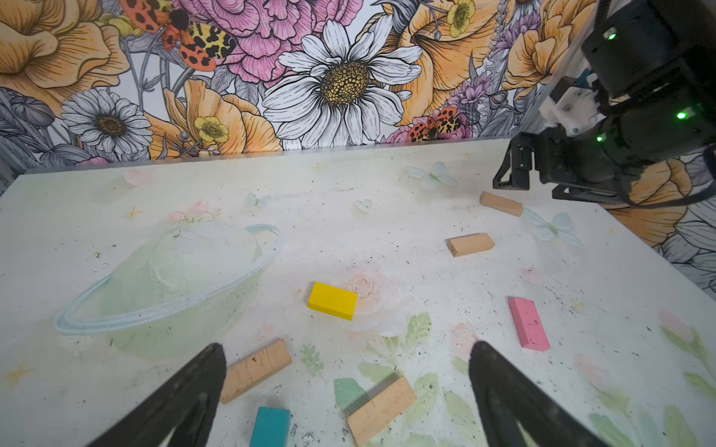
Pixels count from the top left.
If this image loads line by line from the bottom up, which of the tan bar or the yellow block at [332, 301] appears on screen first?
the tan bar
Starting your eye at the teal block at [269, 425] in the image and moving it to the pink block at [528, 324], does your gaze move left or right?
right
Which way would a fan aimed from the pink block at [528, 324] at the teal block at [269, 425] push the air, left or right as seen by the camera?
left
